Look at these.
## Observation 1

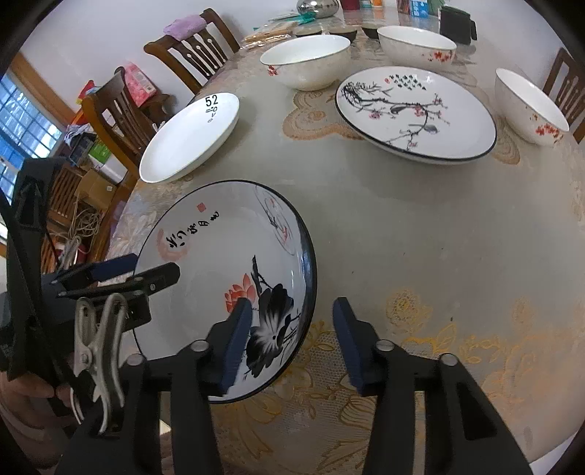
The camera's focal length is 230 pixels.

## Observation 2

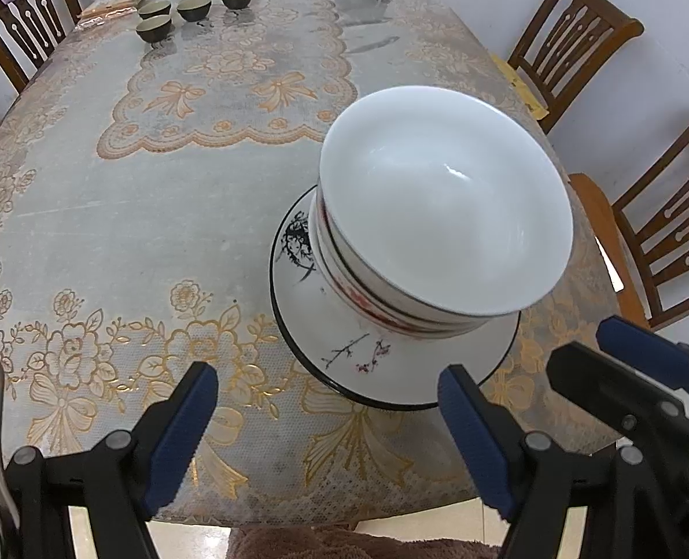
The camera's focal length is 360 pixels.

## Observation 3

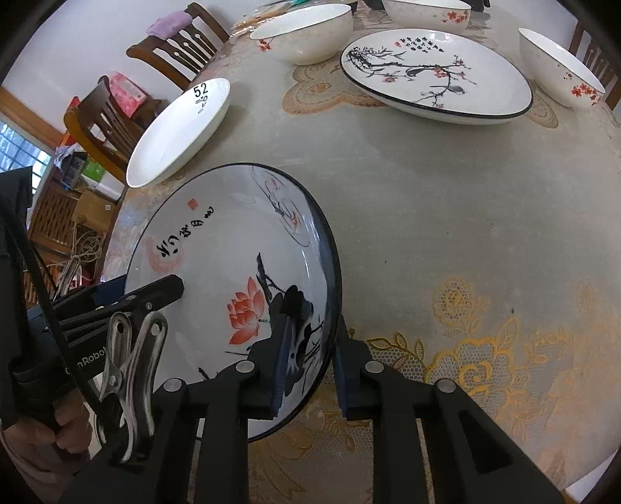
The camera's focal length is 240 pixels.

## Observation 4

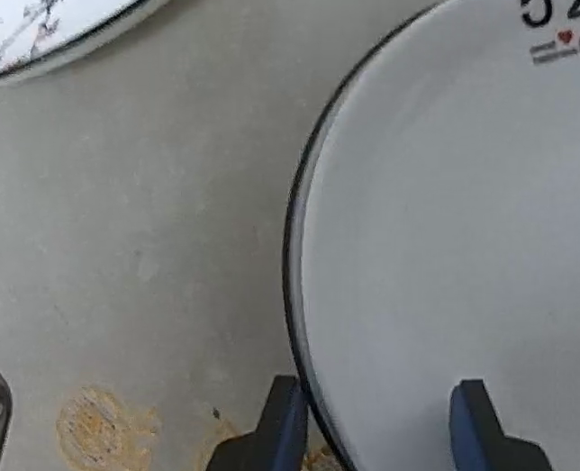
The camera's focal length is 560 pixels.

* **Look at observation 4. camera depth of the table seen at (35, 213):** 17.8 cm
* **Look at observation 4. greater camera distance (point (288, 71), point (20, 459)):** point (288, 71)
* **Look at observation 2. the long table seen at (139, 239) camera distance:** 26.8 cm
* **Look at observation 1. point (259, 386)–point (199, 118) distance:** 36.8 cm
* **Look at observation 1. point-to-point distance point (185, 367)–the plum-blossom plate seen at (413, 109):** 29.1 cm
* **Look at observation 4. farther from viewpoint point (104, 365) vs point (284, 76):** point (284, 76)
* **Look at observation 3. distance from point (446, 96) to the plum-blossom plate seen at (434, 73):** 4.2 cm
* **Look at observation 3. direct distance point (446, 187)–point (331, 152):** 8.7 cm
